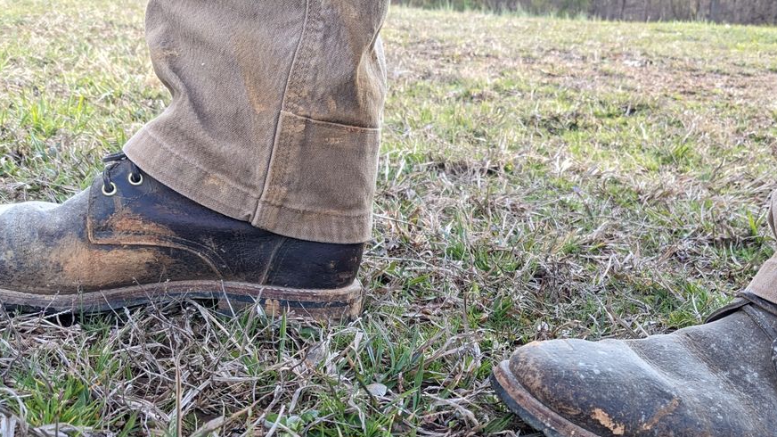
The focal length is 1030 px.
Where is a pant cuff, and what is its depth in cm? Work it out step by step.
Position in the image: (257, 204)
Edge pixels: (124, 151), (372, 221)
Size in pixels = √((372 - 124)² + (221 - 151)²) = 258 px
Physical size ≈ 17.5 cm
Depth = focal length · physical size / size in pixels = 1030 · 17.5 / 258 = 69.9 cm
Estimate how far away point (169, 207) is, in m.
0.703
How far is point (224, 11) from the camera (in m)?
0.661
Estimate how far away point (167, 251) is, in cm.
71.0
